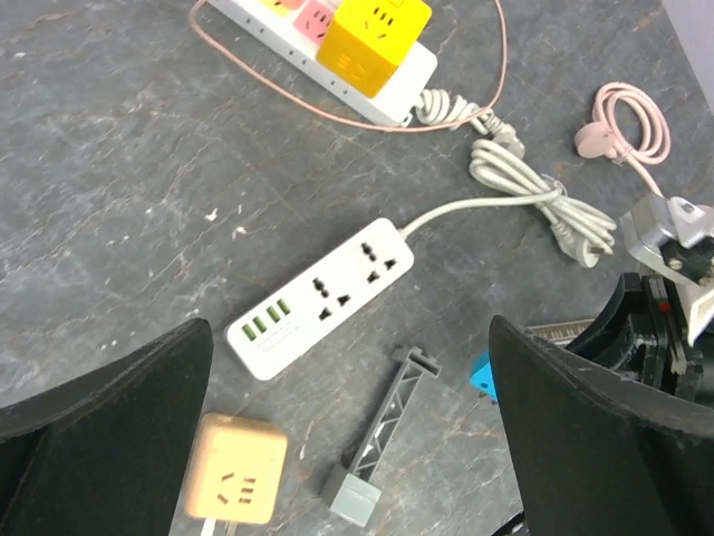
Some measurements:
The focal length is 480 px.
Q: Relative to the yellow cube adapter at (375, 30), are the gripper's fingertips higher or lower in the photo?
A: In the photo, the gripper's fingertips appear lower than the yellow cube adapter at (375, 30).
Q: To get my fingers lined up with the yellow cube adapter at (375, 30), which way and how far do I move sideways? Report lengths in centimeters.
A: 1.9 cm right, more or less.
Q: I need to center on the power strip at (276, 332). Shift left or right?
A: Left, no doubt.
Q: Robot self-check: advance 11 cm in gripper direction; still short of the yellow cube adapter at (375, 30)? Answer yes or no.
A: yes
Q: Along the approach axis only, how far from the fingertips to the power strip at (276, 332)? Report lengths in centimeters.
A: Around 11.0 cm to go.
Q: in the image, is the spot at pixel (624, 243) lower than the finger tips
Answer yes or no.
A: No.
